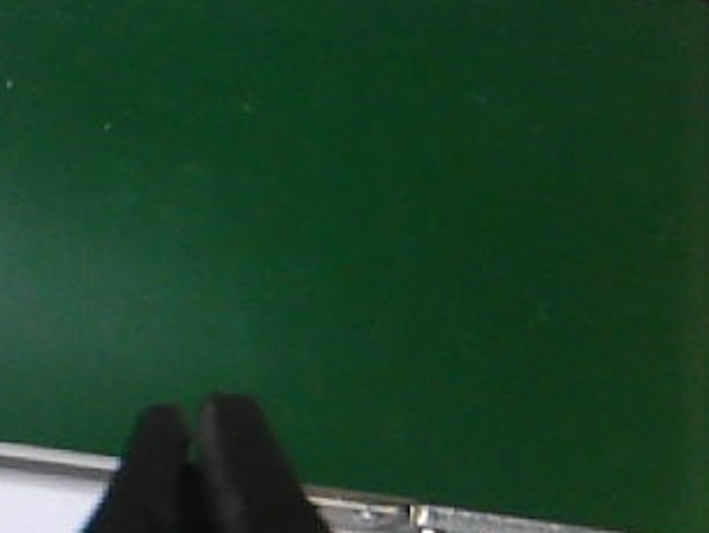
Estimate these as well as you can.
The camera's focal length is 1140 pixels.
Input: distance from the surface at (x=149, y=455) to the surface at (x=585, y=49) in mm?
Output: 248
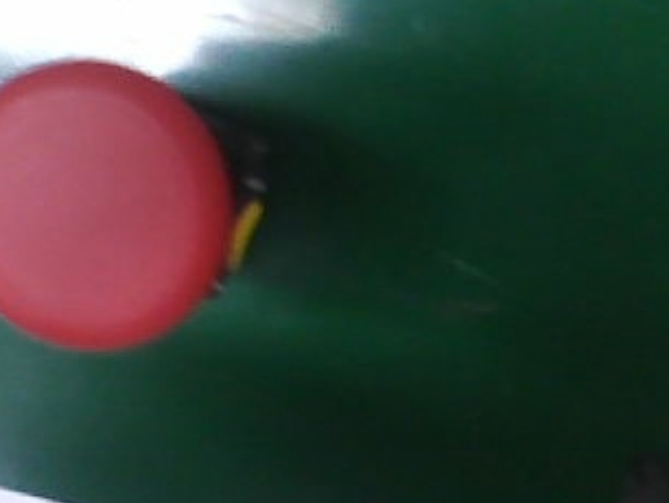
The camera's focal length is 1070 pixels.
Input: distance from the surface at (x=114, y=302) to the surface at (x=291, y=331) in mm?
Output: 94
